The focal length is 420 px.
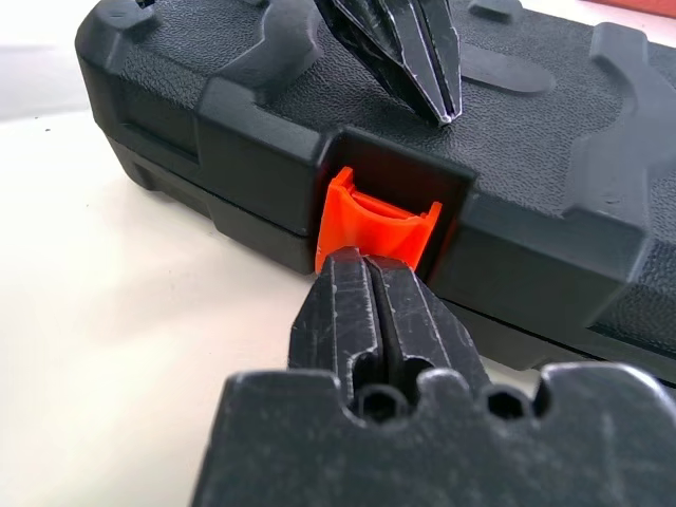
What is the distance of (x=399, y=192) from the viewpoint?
11.1 cm

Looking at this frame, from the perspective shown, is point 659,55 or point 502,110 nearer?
point 502,110

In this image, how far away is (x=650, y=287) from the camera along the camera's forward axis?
0.093 metres

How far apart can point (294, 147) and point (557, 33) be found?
12.1cm

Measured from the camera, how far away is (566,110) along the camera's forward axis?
12.5 centimetres

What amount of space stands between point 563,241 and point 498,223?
0.014m

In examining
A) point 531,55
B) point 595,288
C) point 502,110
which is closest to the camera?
point 595,288

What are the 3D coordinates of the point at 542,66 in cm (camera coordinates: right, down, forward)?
(6.9, -6.2, 14.2)

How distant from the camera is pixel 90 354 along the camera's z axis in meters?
0.128

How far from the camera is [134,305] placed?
139mm

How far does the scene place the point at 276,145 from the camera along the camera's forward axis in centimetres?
10.9

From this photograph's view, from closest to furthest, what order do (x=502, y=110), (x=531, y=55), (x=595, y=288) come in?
(x=595, y=288), (x=502, y=110), (x=531, y=55)

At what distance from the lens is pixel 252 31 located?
0.441ft

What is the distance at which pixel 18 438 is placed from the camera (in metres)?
0.113

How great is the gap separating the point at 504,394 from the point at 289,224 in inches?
3.37

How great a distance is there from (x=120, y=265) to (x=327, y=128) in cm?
9.2

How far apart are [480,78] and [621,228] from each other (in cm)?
6.5

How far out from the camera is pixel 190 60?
0.122 m

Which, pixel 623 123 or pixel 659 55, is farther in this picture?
pixel 659 55

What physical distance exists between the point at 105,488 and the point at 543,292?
0.121 metres

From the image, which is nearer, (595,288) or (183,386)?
(595,288)

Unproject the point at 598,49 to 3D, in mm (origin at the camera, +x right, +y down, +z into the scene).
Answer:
(92, -71, 149)

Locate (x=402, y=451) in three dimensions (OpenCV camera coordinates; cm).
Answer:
(0.6, 1.9, 4.1)
